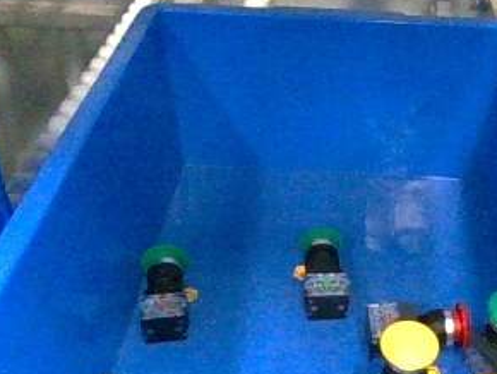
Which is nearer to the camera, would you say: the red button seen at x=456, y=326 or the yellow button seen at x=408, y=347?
The yellow button.
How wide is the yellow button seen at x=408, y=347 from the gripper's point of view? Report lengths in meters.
0.04 meters.
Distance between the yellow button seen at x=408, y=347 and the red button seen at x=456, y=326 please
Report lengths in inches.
4 inches.
